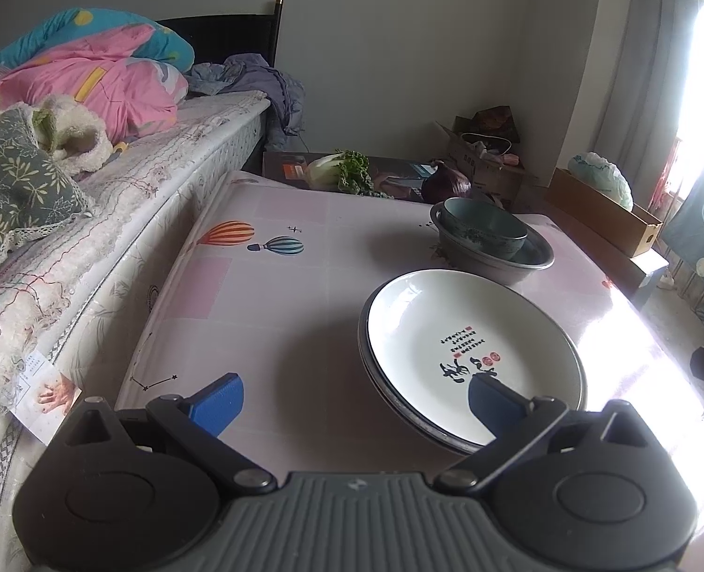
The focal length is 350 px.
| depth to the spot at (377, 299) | 11.0 inches |
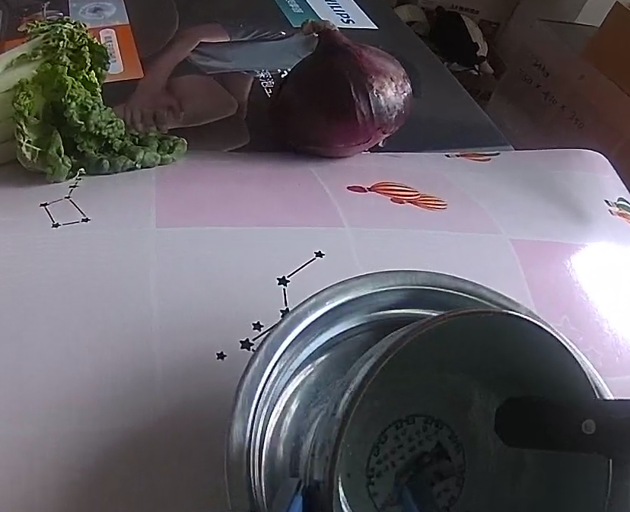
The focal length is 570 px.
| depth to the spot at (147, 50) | 19.1 inches |
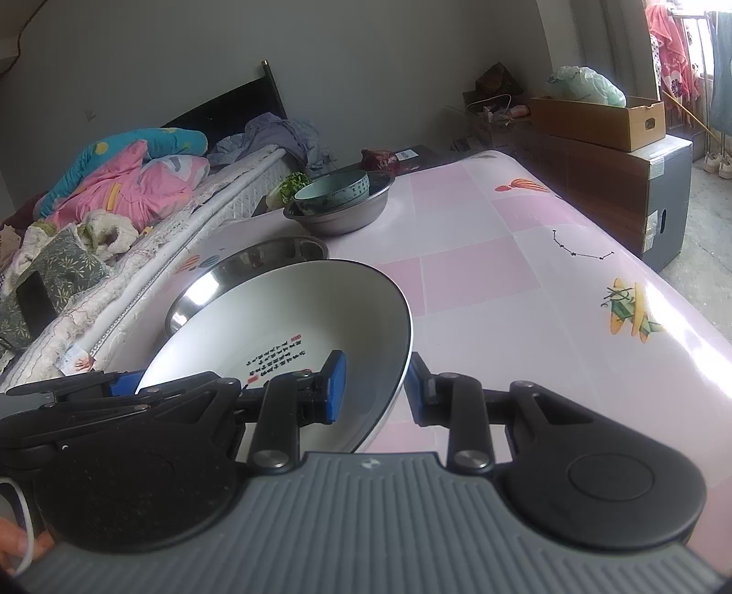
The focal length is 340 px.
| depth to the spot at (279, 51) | 64.6 inches |
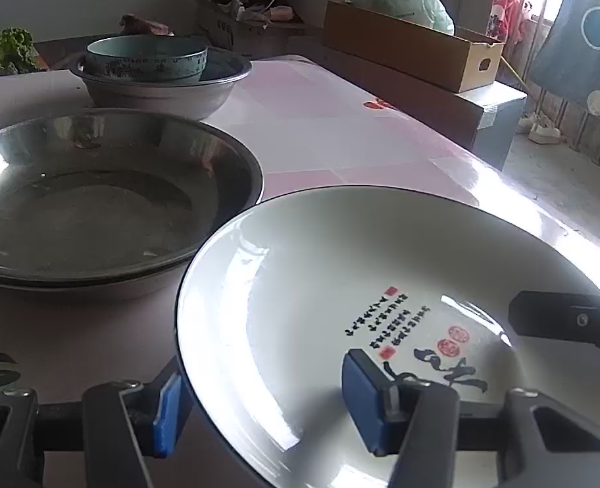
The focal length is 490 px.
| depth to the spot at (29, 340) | 7.6 inches |
